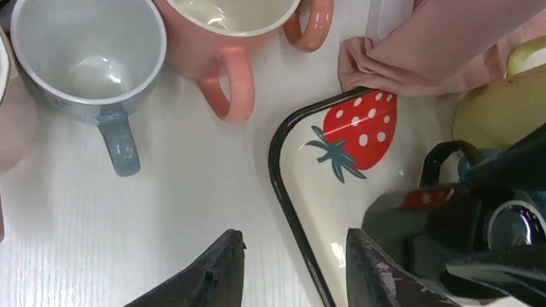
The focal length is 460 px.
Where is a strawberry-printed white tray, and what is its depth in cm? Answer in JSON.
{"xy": [352, 143], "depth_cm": 35.3}
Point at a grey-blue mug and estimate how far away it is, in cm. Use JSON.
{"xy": [88, 25], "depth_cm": 25.9}
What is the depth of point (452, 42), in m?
0.272
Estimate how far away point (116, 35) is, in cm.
26.4
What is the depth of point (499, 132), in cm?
34.3
